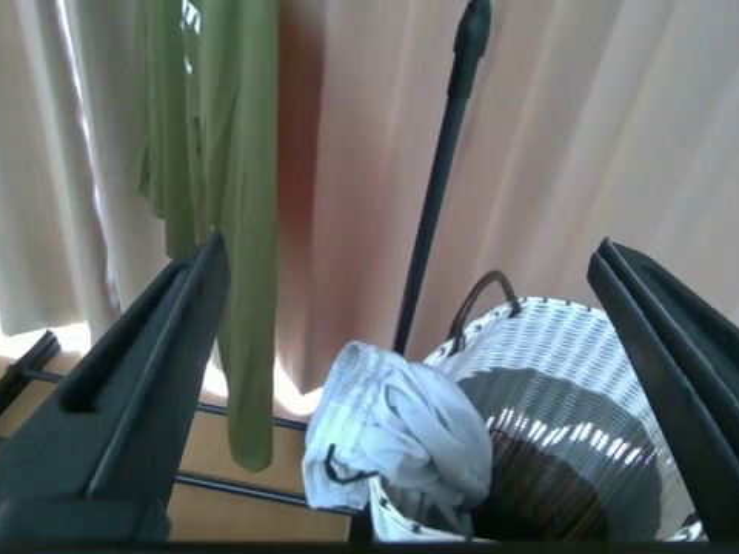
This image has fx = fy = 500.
Operator: How far is the spot at pixel (324, 100) from where the picture was taken? (in meters)
Robot: 0.736
Operator: How far is the spot at pixel (302, 270) from where the picture was taken? (in meters)
Robot: 0.921
Operator: How far is the spot at pixel (578, 106) from where the picture was taken? (in meters)
Robot: 0.779
Operator: How far is the spot at pixel (119, 276) from where the picture was taken? (in meters)
Robot: 0.999
Operator: How far is the spot at pixel (63, 140) from where the picture was taken? (in meters)
Robot: 0.799
Operator: How far is the spot at pixel (300, 213) from where the picture was taken? (in meters)
Robot: 0.847
Operator: I need to know: is the spot at pixel (385, 319) over 2.2 m from the camera?
Robot: No.
Operator: Calculate the distance from the spot at pixel (300, 213) to the spot at pixel (324, 100). (in meters)
Robot: 0.194
